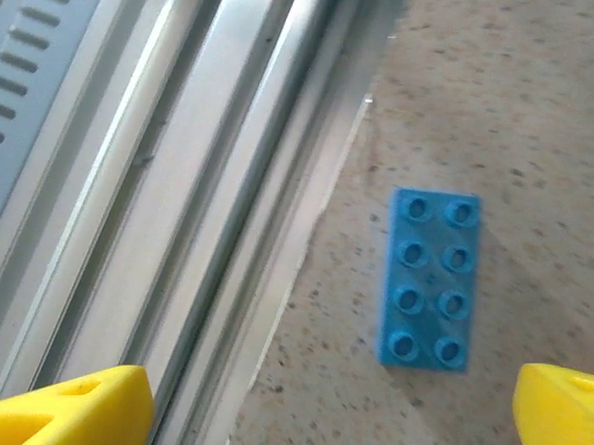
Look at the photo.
[INFO] est. distance pixel (x=493, y=194) to the lone blue brick at pixel (x=428, y=279): 5 cm.
[INFO] est. distance pixel (x=442, y=7) to pixel (x=533, y=51): 4 cm.
[INFO] est. distance pixel (x=310, y=402) to pixel (x=322, y=345): 2 cm.
[INFO] est. distance pixel (x=239, y=404) to pixel (x=301, y=232): 7 cm.
